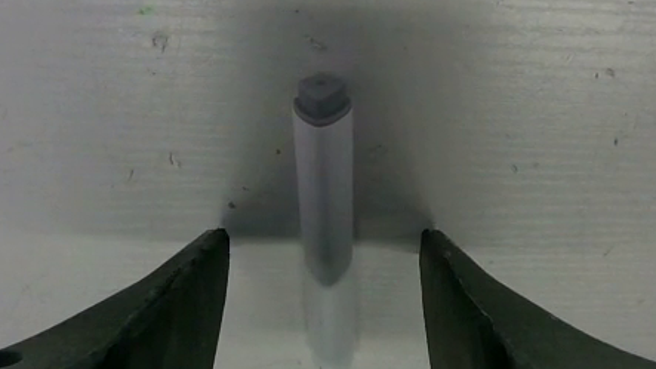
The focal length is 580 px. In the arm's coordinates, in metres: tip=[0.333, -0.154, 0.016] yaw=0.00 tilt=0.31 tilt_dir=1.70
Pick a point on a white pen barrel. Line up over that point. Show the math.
White pen barrel: at (323, 200)
Going straight down, the gripper lands at: (332, 239)
Gap right in the picture ≈ -0.002 m
Gap up in the picture ≈ 0.013 m
Picture right, in the arm's axes = (cos(yaw), sin(yaw)) = (cos(0.00), sin(0.00)) = (1.000, 0.000)
Picture up, in the arm's axes = (-sin(yaw), cos(yaw)) = (0.000, 1.000)
Move = gap right × picture right + gap up × picture up = -0.002 × (1.000, 0.000) + 0.013 × (0.000, 1.000) = (-0.002, 0.013) m
Target = tip + move = (0.333, -0.154) + (-0.002, 0.013) = (0.331, -0.141) m
Length of the move = √((-0.002)² + 0.013²) = 0.013 m
Lined up to begin with (within 0.02 m)? 0.013 < 0.02, so yes
